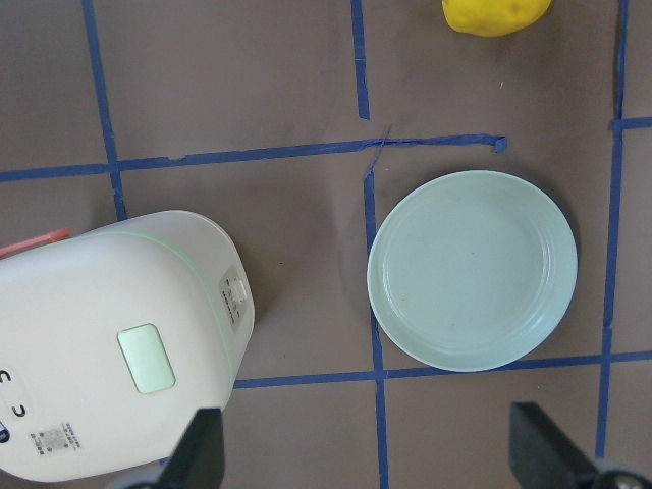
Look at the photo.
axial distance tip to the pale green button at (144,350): 13.6 cm
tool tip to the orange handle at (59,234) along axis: 17.5 cm
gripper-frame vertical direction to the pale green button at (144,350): Down
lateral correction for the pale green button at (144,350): Left
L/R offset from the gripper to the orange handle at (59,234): 20.0 cm to the left
